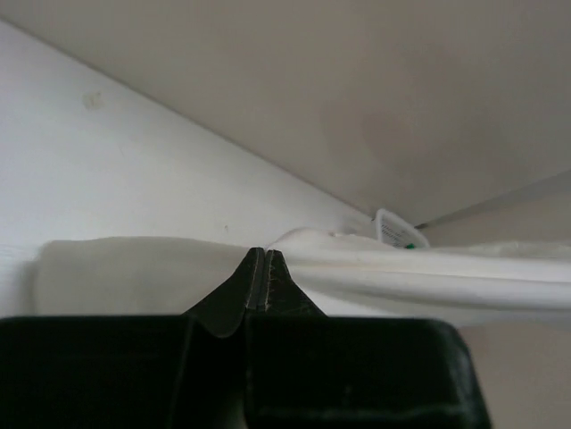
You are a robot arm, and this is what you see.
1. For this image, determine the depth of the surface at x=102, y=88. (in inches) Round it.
Roughly 19 in.
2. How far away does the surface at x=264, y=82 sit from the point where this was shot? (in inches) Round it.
Roughly 21 in.
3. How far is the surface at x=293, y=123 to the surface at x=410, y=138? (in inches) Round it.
Roughly 9 in.
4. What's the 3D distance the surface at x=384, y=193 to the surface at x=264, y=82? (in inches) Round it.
Roughly 17 in.
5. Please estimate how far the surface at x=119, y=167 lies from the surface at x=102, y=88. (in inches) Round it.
Roughly 5 in.
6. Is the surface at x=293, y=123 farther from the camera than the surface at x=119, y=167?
Yes.
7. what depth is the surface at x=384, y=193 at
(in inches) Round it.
Roughly 33 in.
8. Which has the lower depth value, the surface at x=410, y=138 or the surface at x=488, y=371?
The surface at x=410, y=138.
